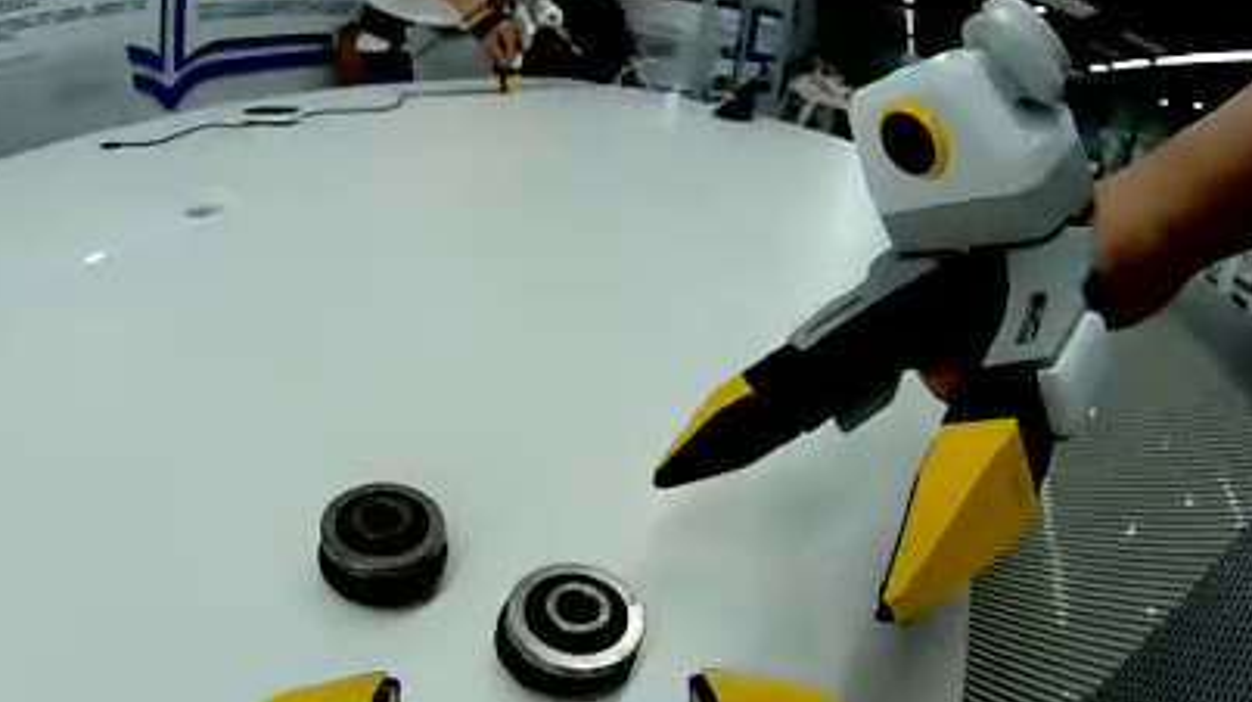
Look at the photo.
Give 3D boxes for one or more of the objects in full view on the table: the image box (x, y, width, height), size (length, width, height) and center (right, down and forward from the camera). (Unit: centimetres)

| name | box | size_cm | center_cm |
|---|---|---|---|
| black metal bearing | [494, 562, 149, 137] | [4.0, 4.0, 2.1] | [-1.4, 8.5, 18.4] |
| black metal bearing | [317, 481, 130, 125] | [3.9, 3.9, 2.1] | [-7.9, 6.4, 19.9] |

